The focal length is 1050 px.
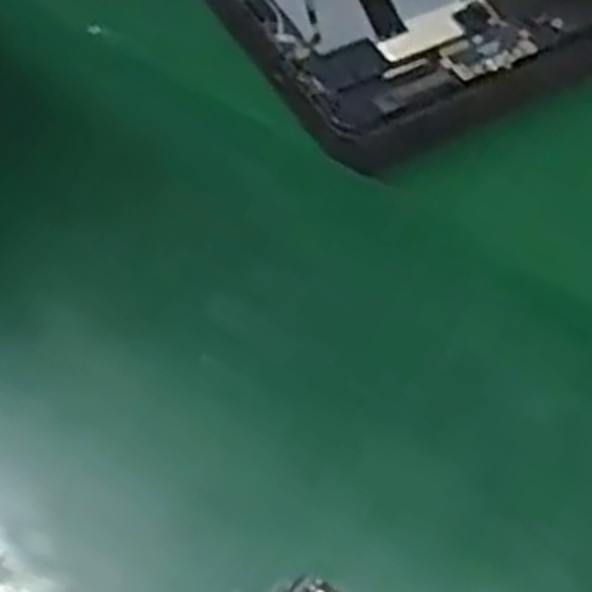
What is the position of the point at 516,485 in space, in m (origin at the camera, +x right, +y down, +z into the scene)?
(0.078, 0.066, 0.365)

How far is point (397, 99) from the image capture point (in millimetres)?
423

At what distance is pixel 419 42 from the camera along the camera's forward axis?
0.445 meters

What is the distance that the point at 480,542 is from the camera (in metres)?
0.354

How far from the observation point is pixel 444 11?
18.01 inches

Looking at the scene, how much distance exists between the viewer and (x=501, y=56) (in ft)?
1.422

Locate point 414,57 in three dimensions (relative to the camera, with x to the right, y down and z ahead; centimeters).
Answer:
(5.1, -10.1, 44.0)

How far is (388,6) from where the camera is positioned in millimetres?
460

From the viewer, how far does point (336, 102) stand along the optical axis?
42.4 centimetres

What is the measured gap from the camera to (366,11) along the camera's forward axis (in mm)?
459

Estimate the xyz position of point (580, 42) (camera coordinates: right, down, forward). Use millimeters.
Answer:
(125, -111, 445)

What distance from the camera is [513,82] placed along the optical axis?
442 millimetres
